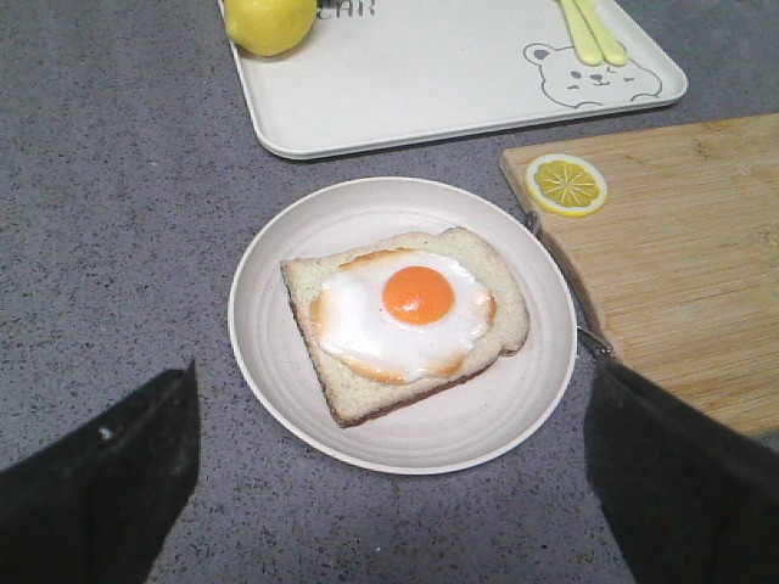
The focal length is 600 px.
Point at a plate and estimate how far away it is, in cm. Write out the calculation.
Location: (464, 426)
Edges: (229, 326), (575, 326)
Apparent span = 575 - 229 = 346 px
Physical span: about 19.5 cm
Distance = focal length * physical span / apparent span = 600 * 19.5 / 346 = 33.8 cm
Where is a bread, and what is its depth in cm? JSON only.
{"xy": [358, 398], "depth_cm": 31.2}
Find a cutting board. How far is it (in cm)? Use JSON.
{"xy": [672, 268], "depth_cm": 39.3}
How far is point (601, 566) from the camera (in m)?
0.290
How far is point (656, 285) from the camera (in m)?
0.384
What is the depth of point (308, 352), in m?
0.335
